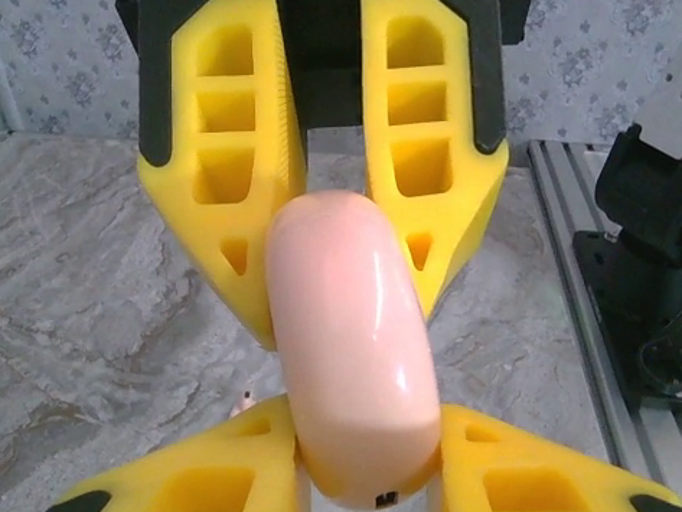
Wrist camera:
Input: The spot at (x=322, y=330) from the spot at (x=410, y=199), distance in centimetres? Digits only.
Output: 3.6
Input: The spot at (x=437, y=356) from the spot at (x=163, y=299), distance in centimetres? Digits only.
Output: 22.4
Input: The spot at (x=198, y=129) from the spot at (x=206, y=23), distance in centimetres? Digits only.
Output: 2.0
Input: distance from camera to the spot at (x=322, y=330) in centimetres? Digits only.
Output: 7.0
